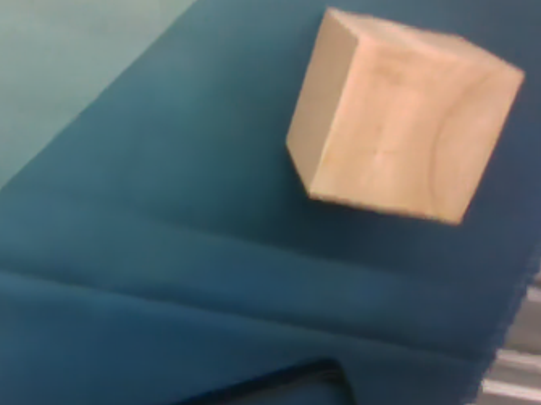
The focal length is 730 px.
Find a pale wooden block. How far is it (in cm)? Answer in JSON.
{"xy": [409, 94], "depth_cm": 26.4}
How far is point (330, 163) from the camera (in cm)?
27.5
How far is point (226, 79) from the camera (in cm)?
32.0
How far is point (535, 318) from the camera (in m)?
0.38
